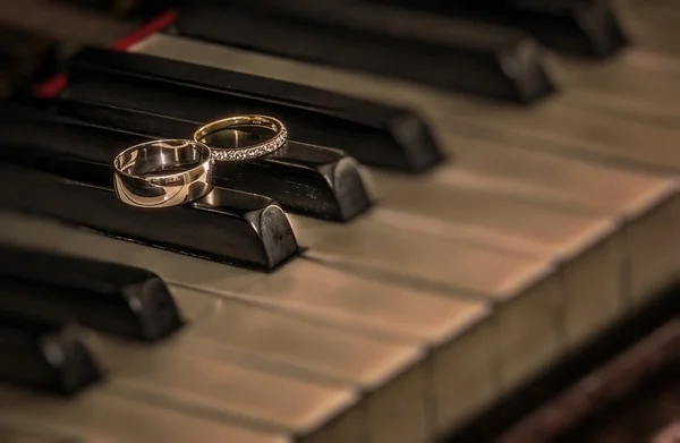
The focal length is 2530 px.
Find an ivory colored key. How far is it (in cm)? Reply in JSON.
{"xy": [397, 318], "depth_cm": 50.7}
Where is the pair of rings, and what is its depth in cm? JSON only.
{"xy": [186, 163], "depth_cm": 51.0}
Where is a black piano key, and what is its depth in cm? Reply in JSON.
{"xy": [256, 96], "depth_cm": 55.8}
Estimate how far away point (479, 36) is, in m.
0.608
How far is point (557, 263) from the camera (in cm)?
52.8
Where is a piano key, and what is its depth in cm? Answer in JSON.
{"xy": [504, 130], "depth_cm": 58.6}
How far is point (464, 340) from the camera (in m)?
0.507
